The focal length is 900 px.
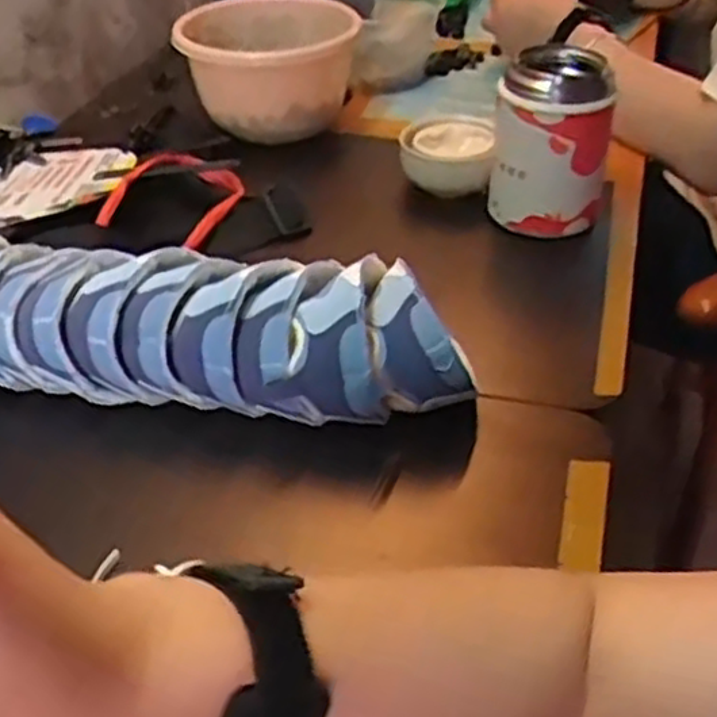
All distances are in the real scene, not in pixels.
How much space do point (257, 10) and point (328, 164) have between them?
0.19 metres

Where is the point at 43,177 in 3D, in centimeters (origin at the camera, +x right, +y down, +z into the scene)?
(-27.7, -15.9, 80.3)

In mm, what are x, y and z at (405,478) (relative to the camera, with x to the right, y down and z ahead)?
(29, 76, 564)

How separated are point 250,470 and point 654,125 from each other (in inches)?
19.71

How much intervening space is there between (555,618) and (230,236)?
0.52 metres

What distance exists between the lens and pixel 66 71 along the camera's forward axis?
0.97 m

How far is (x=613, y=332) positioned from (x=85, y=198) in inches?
22.73

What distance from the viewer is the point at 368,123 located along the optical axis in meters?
1.00

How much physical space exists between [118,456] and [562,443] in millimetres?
294

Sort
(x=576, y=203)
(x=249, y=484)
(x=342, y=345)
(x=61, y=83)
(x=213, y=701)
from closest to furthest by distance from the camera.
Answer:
(x=213, y=701) < (x=342, y=345) < (x=249, y=484) < (x=576, y=203) < (x=61, y=83)

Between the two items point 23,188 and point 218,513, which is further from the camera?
point 23,188

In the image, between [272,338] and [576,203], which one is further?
[576,203]

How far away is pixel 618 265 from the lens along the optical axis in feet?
3.06

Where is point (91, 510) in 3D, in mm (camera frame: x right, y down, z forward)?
(-182, 104, 613)

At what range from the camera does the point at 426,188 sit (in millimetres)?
827

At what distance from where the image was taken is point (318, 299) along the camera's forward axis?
54.7 centimetres

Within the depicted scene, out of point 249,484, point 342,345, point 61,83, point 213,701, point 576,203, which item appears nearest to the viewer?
point 213,701

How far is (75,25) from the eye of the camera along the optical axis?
38.89 inches

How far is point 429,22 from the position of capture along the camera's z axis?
3.563ft

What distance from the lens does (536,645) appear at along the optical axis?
355 millimetres

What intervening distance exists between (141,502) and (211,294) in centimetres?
15.9

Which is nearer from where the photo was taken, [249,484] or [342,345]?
[342,345]

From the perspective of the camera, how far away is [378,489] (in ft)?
1.84
